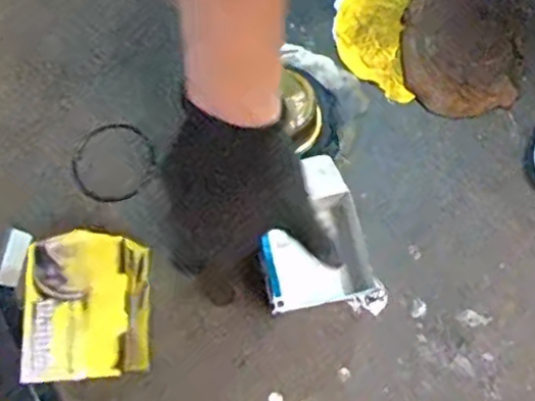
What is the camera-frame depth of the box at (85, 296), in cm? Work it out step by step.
Edges: (84, 229), (84, 380)
Real span parallel to the image plane ~ 13.9 cm
Apparent span = 380 - 229 = 151 px
Focal length ~ 670 px
Depth = focal length * real span / apparent span = 670 * 13.9 / 151 = 61.7 cm
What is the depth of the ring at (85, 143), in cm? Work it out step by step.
Edges: (70, 164), (156, 163)
Real span parallel to the image plane ~ 9.4 cm
Apparent span = sqrt((156 - 70)**2 + (164 - 163)**2) = 86 px
Depth = focal length * real span / apparent span = 670 * 9.4 / 86 = 73.2 cm
